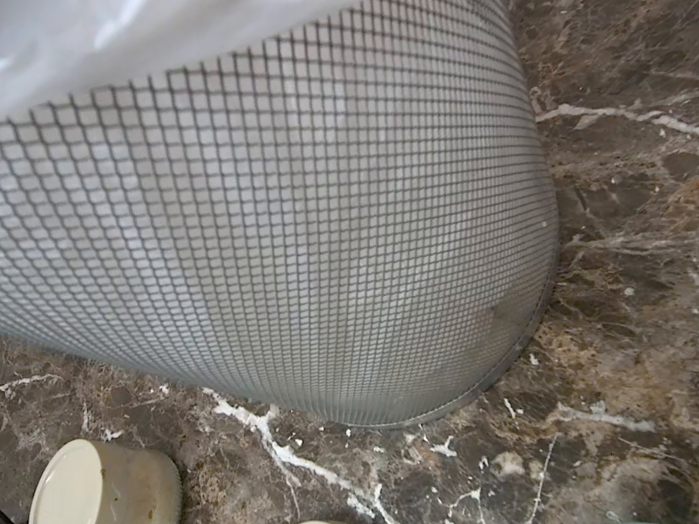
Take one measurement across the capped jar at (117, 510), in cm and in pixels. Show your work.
True span ~ 10.3 cm
Endpoints: (31, 504), (181, 515)
Span in pixels = sqrt((181 - 31)**2 + (515 - 504)**2) = 150 px
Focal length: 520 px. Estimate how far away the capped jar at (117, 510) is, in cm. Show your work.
Distance from the camera = focal length * true span / span in pixels = 520 * 10.3 / 150 = 35.7 cm
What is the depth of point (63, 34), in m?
0.067
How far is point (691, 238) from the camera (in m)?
0.257
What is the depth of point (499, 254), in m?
0.226
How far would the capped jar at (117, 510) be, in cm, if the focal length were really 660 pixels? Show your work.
Distance from the camera = focal length * true span / span in pixels = 660 * 10.3 / 150 = 45.3 cm
